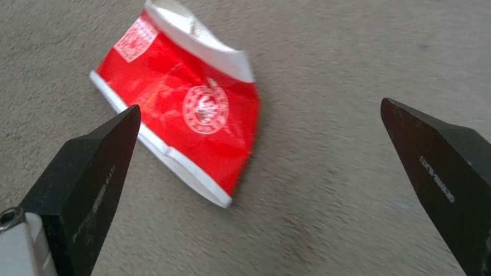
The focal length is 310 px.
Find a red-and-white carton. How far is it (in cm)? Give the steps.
Location: (182, 102)
Edge pixels: (116, 42), (253, 147)
Apparent size = √((253 - 116)² + (147 - 42)²) = 173 px
Actual size ≈ 15.7 cm
Distance from the camera = focal length × actual size / apparent size = 310 × 15.7 / 173 = 28.1 cm
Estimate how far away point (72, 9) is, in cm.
34.5
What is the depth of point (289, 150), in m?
0.273
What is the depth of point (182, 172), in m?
0.252
